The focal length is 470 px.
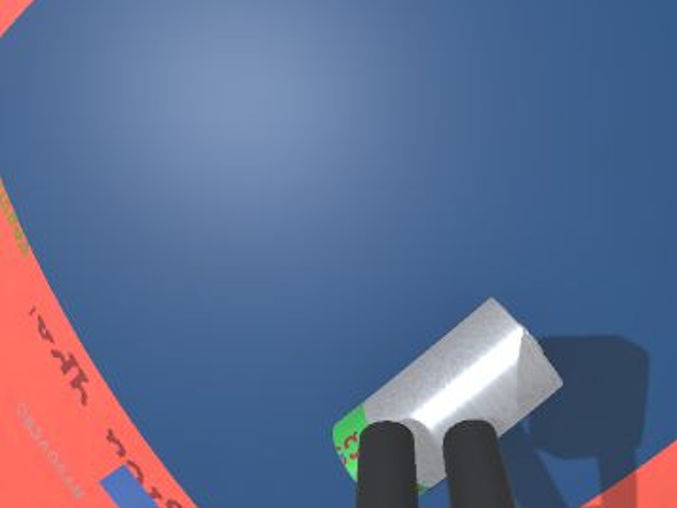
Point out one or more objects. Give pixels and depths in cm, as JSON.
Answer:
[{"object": "battery", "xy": [457, 389], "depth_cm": 11.2}]

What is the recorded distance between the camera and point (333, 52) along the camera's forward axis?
14.4 centimetres

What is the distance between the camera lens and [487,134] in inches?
5.45

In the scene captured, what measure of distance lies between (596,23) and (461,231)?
0.090 m

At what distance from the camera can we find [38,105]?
16.1 centimetres

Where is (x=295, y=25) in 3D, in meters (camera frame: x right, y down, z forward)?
(-0.016, -0.077, 0.145)

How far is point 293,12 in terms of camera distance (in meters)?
0.145

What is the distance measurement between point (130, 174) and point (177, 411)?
8.7 centimetres

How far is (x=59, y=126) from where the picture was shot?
160mm

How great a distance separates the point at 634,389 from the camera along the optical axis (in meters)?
0.134

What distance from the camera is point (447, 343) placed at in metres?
0.122

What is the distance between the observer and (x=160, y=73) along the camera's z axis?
6.01 inches

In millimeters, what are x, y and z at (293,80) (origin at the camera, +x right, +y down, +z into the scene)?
(-15, -57, 146)
